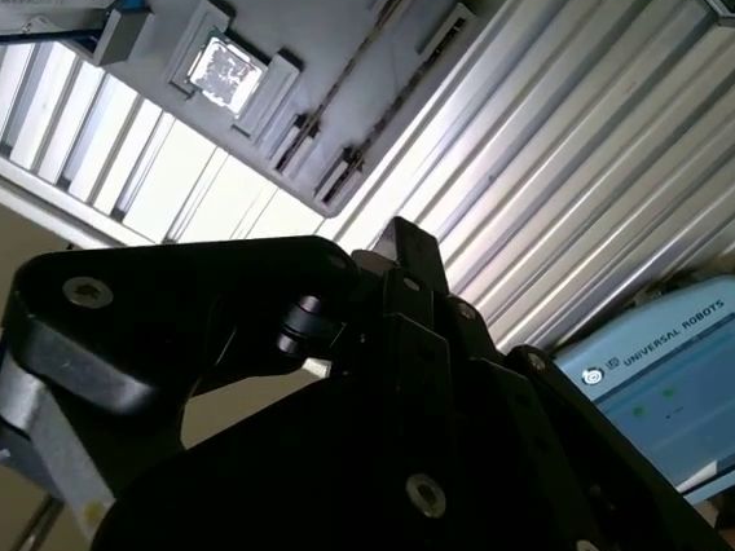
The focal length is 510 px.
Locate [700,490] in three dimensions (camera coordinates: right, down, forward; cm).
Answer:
(30.2, 19.5, 45.3)

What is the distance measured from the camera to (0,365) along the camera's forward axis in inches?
2.93

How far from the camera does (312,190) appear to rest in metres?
0.34

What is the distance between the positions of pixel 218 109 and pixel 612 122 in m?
0.25

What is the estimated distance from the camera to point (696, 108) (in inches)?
12.62

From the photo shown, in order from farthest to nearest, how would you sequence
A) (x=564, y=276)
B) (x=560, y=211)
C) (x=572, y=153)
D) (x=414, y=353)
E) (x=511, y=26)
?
(x=564, y=276) → (x=560, y=211) → (x=572, y=153) → (x=511, y=26) → (x=414, y=353)

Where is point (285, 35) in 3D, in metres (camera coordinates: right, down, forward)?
(-0.048, -0.141, 0.299)

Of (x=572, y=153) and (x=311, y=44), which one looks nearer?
(x=311, y=44)

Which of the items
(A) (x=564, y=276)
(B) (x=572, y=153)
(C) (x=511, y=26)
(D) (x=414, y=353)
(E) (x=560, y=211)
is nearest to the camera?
(D) (x=414, y=353)

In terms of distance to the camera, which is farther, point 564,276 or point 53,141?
point 564,276

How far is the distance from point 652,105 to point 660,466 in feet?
1.02

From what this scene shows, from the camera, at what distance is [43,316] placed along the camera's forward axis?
69 mm

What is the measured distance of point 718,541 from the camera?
82mm

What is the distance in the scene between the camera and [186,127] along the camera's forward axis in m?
0.33

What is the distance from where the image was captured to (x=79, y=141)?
341 mm

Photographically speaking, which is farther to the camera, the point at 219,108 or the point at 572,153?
the point at 572,153

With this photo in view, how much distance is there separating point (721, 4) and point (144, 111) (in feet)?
1.15

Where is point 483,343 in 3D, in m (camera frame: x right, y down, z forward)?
(0.026, 0.015, 0.112)

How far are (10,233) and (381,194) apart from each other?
28.1 cm

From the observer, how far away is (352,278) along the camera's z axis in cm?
11.4

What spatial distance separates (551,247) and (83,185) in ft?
1.10

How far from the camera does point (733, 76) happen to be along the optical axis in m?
0.31

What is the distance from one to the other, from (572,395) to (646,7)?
287 mm
